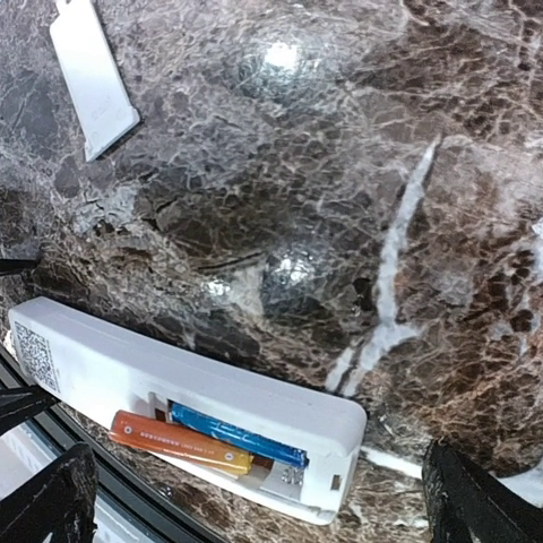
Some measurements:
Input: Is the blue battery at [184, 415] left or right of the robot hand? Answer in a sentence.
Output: In this image, the blue battery at [184, 415] sits on the gripper's left.
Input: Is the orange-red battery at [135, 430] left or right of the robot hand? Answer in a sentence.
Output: In this image, the orange-red battery at [135, 430] sits on the gripper's left.
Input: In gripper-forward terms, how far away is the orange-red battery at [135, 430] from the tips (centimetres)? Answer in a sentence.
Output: Depth-wise, along the approach, the orange-red battery at [135, 430] lies in front of the fingers by 1.2 centimetres.
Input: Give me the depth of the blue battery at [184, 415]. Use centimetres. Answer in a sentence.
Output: Along the camera's viewing axis, the blue battery at [184, 415] is 10.6 centimetres out.
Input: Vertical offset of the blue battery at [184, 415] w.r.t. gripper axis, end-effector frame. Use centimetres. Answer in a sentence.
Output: Aligning the fingers with the blue battery at [184, 415], as seen in the wrist camera, takes a vertical move of 0.4 centimetres up.
